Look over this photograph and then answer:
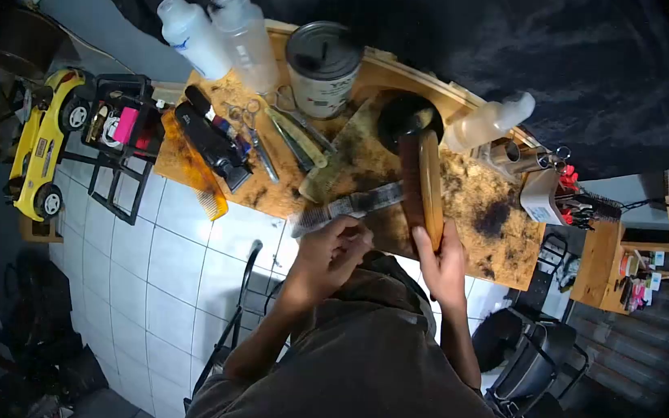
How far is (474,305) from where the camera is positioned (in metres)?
1.31

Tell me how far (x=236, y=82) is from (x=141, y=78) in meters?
0.59

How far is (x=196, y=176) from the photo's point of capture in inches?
13.92

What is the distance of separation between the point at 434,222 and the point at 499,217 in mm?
209

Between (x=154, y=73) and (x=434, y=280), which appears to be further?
(x=154, y=73)

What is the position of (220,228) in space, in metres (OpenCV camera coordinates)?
(-0.637, 0.107, 1.287)

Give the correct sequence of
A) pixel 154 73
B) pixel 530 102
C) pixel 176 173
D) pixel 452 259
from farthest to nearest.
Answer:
1. pixel 154 73
2. pixel 176 173
3. pixel 452 259
4. pixel 530 102

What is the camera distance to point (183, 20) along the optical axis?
0.647ft

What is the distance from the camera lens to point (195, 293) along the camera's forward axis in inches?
48.35

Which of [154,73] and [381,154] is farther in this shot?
[154,73]

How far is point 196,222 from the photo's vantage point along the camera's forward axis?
124.2 cm

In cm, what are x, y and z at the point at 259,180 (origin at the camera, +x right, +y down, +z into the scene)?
(-11.4, -4.4, 36.8)

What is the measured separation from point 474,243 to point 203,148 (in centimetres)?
47.4

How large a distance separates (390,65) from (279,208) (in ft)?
0.89

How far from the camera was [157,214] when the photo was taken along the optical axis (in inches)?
47.65

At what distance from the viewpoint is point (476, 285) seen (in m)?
1.28

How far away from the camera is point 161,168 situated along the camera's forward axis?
358 millimetres

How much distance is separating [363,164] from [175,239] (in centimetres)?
130.9

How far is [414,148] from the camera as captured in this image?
265 mm

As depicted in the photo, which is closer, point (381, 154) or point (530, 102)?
point (530, 102)

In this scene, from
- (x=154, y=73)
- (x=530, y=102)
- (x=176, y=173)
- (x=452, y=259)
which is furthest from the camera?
(x=154, y=73)

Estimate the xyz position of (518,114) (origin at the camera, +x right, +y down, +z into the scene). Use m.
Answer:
(0.211, -0.108, 0.211)

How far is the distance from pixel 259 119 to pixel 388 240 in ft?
0.92
